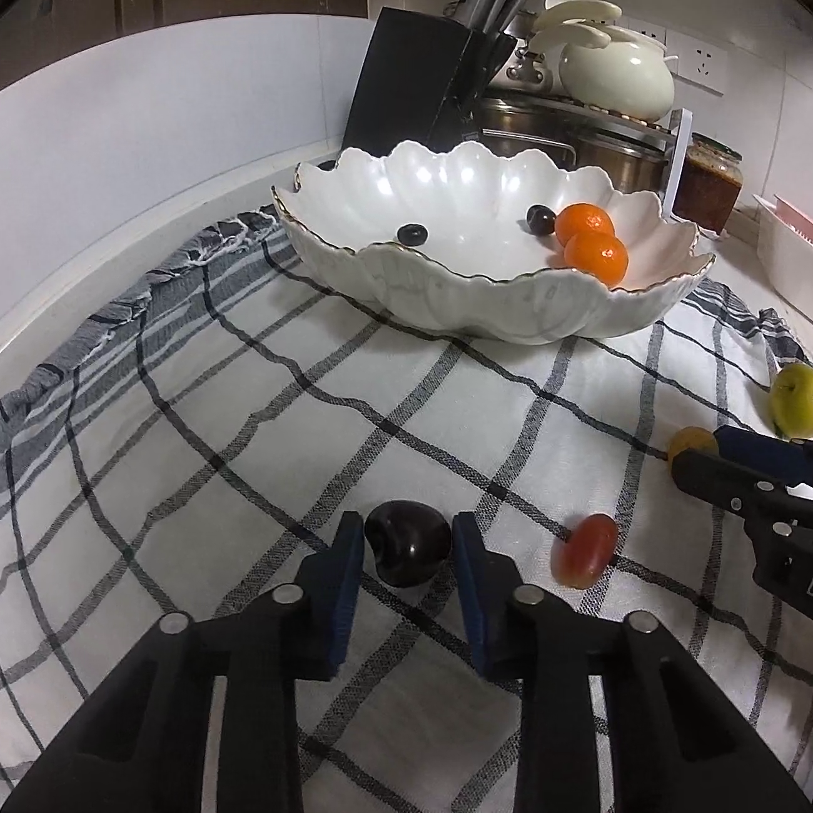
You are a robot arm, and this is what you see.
[request] To grasp the dark round fruit @ x=406, y=535, what opening width is needed? A rough figure will do.
[reply] 1 in
[request] Give me the depth of the white scalloped bowl. A rough figure will do.
[reply] 5 in
[request] Which is at a greater distance from the camera, the dark round fruit @ x=406, y=535 or the checked cloth?
[reply] The checked cloth
